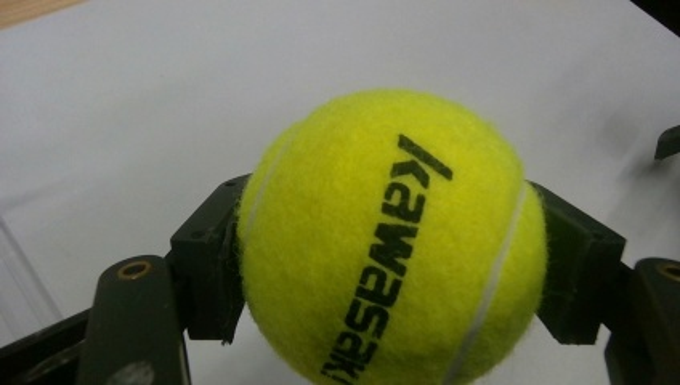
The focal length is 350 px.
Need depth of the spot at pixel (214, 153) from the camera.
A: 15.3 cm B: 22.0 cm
B: 22.0 cm
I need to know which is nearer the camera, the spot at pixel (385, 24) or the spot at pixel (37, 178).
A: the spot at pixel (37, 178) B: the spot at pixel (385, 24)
A: the spot at pixel (37, 178)
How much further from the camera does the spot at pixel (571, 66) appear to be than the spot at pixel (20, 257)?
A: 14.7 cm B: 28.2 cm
A: 14.7 cm
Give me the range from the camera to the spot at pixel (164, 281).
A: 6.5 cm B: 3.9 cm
A: 6.5 cm
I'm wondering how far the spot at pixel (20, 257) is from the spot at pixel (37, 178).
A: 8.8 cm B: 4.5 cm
B: 4.5 cm
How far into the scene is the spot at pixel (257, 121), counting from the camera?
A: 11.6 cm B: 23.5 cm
B: 23.5 cm
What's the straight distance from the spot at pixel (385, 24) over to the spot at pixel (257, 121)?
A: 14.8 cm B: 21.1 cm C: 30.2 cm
A: 14.8 cm
